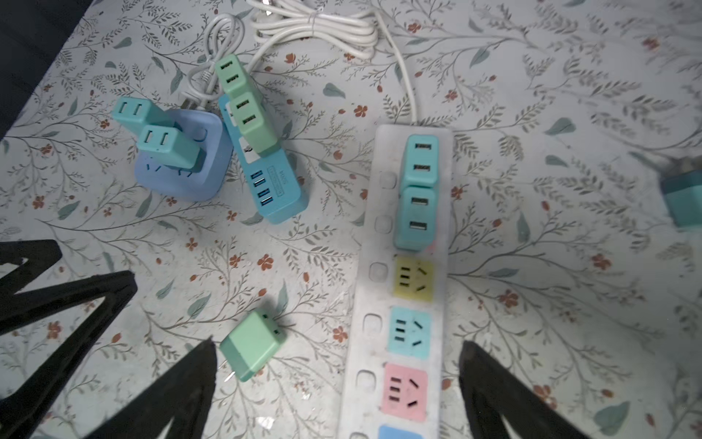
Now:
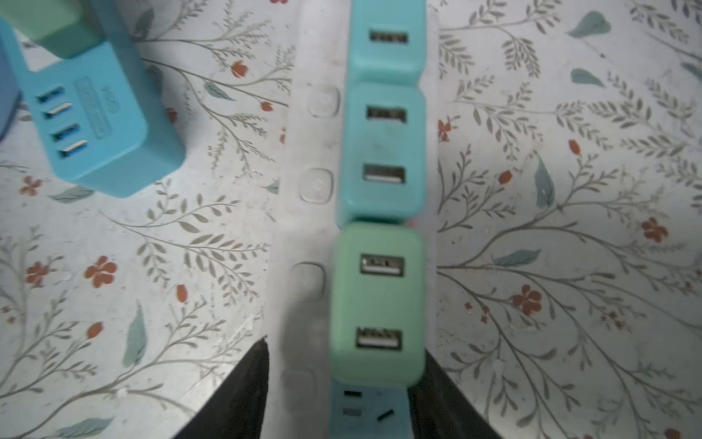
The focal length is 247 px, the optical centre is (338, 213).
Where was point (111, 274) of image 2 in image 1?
[270, 264]
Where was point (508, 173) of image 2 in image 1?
[499, 220]
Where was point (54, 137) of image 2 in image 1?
[258, 195]
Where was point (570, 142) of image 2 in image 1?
[543, 202]
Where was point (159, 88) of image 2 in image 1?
[295, 165]
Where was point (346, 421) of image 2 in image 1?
[396, 343]
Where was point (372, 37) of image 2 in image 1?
[414, 167]
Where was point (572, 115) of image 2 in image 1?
[545, 185]
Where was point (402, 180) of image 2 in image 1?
[425, 228]
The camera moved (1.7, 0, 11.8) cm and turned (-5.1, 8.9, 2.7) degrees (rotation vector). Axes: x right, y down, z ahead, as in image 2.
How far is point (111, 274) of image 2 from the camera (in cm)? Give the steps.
Match in image 1: (270, 264)
Lens distortion: small
Without the rotation = (270, 264) rotated by (5.1, -8.9, -2.7) degrees = (230, 248)
Shift in x = 230 - 111 = 119 px
Pixels from centre = 230 - 338 = -108 px
Depth = (focal length * move right - pixels from centre * move ahead) / shift = (247 * 1.7 - (-108) * 11.8) / 119 = (419.9 - (-1274.4)) / 119 = 1694.3 / 119 = 14.2 cm
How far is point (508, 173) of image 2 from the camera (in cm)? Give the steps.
Match in image 1: (499, 220)
Lens distortion: small
Without the rotation = (499, 220) rotated by (5.1, -8.9, -2.7) degrees = (449, 192)
Shift in x = 449 - 508 = -59 px
Pixels from centre = 449 - 338 = 111 px
Depth = (focal length * move right - pixels from centre * move ahead) / shift = (247 * 1.7 - 111 * 11.8) / (-59) = (419.9 - 1309.8) / (-59) = -889.9 / (-59) = 15.1 cm
